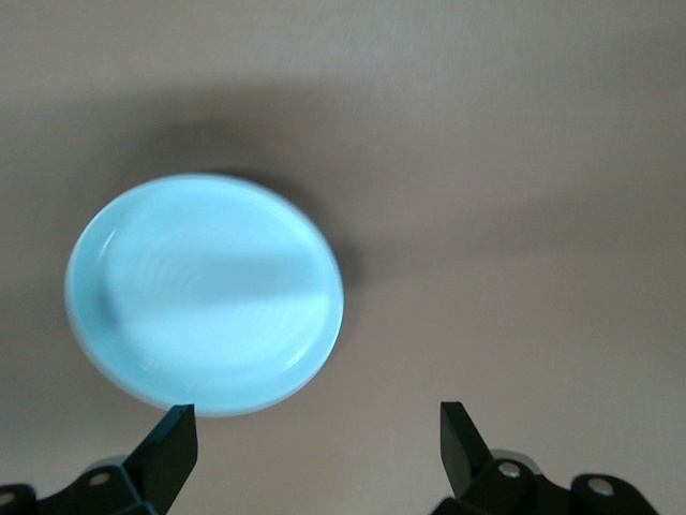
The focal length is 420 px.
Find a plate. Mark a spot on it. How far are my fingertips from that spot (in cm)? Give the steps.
Where the fingertips would meet: at (318, 410), depth ~ 16.4 cm
Plate: at (204, 287), depth ~ 29.7 cm
Ahead = object depth - fingertip depth = 29.7 - 16.4 = 13.3 cm
Right of the fingertips ~ -9.1 cm
Down from the fingertips ~ -4.0 cm
Total distance = sqrt(ahead**2 + right**2 + down**2) = sqrt(13.3**2 + (-9.1)**2 + (-4.0)**2) = 16.6 cm
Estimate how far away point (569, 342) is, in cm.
34.2
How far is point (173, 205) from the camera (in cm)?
27.3
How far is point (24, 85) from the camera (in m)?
0.242
